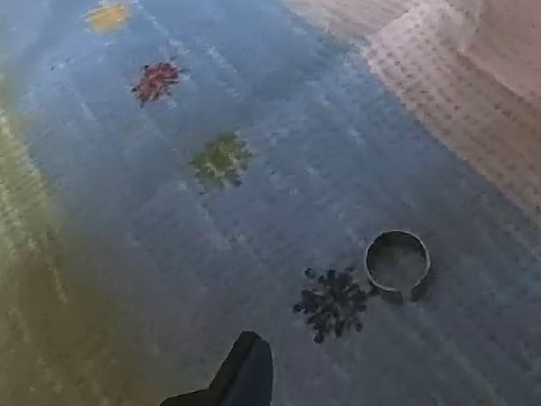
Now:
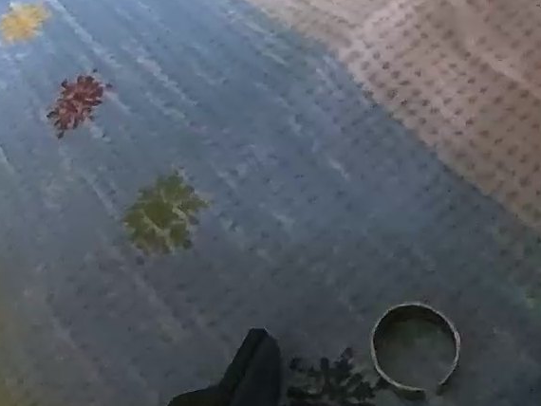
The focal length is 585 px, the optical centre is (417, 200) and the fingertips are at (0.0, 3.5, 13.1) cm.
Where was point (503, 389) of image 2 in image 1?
[460, 299]
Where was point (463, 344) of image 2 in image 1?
[432, 262]
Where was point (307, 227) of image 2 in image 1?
[328, 176]
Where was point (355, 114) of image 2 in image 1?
[370, 97]
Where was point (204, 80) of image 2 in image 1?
[258, 69]
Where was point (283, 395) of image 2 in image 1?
[299, 295]
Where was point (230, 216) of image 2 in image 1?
[271, 165]
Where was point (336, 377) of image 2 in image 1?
[339, 285]
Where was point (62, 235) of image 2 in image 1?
[139, 174]
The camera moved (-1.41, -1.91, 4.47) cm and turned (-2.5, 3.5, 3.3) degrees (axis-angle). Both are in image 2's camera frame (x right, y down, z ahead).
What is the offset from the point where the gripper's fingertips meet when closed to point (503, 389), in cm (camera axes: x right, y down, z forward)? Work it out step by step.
In image 1: (460, 299)
Lens distortion: small
Corrected for the turn = (460, 299) rotated by (2.5, -3.5, -3.3) degrees = (429, 271)
Shift in y = 271 − 389 = -118 px
Pixels from centre = 271 − 200 = 71 px
Depth = (focal length × move down − pixels from centre × move ahead) ÷ shift = (585 × (-1.91) − 71 × 4.47) ÷ (-118) = (-1117.35 − 317.37) ÷ (-118) = -1434.72 ÷ (-118) = 12.2 cm
Right of the camera ≈ 1.9 cm
Down from the camera ≈ 4.1 cm
Offset = (right, down, depth) − fingertips = (1.9, 4.1, 12.2) − (0.0, 3.5, 13.1) = (1.9, 0.6, -0.9) cm
Between the fingers? yes
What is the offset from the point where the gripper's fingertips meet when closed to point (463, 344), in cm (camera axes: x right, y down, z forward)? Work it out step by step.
In image 1: (432, 262)
Lens distortion: small
Corrected for the turn = (432, 262) rotated by (2.5, -3.5, -3.3) degrees = (399, 236)
Shift in y = 236 − 344 = -108 px
Pixels from centre = 236 − 200 = 36 px
Depth = (focal length × move down − pixels from centre × move ahead) ÷ shift = (585 × (-1.91) − 36 × 4.47) ÷ (-108) = (-1117.35 − 160.92) ÷ (-108) = -1278.27 ÷ (-108) = 11.8 cm
Right of the camera = (x − centre x) × depth ÷ focal length = (463 − 417) × 11.8 ÷ 585 = 0.9 cm
Down from the camera = (y − centre y) × depth ÷ focal length = (344 − 200) × 11.8 ÷ 585 = 2.9 cm
Offset = (right, down, depth) − fingertips = (0.9, 2.9, 11.8) − (0.0, 3.5, 13.1) = (0.9, -0.6, -1.3) cm
Between the fingers? yes
